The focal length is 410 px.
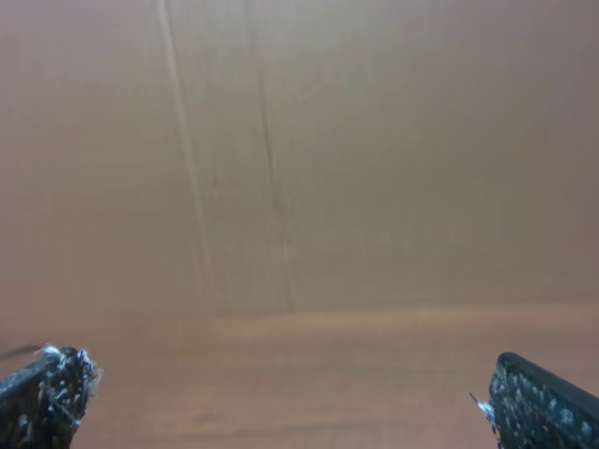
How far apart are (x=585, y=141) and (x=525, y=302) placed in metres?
0.238

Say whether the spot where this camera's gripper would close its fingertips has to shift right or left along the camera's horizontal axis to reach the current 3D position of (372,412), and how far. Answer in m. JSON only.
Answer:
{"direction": "right", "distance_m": 0.078}

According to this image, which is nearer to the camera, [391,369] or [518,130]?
[391,369]

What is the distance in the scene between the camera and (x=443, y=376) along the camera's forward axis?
1.533ft

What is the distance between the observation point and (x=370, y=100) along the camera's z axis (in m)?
0.579

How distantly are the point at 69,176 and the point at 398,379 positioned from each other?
0.642m

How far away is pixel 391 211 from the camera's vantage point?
0.611 meters

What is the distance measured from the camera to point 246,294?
2.287ft

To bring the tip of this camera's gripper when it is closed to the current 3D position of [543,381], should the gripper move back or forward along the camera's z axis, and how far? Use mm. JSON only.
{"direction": "back", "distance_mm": 17}

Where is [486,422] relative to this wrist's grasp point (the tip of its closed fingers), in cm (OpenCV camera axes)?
(18.0, 15.6, 29.4)

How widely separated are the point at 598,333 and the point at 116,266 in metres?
0.751

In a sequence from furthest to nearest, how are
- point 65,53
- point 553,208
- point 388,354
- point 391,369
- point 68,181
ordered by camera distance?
point 68,181 > point 65,53 > point 553,208 > point 388,354 > point 391,369

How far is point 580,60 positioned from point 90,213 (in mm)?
792

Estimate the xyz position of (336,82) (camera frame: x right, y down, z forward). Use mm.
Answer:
(53, -204, 584)

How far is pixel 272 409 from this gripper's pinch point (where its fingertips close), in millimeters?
400

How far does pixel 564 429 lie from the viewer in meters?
0.071

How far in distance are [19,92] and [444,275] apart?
781 millimetres

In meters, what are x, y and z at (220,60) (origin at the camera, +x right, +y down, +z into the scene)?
(-0.120, -0.249, 0.611)

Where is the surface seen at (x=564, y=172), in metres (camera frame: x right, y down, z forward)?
(0.360, -0.070, 0.548)

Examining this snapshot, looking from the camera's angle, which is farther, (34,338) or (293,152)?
(34,338)

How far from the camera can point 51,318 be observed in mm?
805

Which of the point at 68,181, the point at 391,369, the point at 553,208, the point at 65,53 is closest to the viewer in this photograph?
the point at 391,369

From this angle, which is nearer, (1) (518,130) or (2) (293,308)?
(1) (518,130)

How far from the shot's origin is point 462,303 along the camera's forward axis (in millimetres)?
620

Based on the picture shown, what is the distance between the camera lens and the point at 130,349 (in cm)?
64.2

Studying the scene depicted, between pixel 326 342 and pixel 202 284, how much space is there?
254mm

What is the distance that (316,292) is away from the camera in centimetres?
66.8
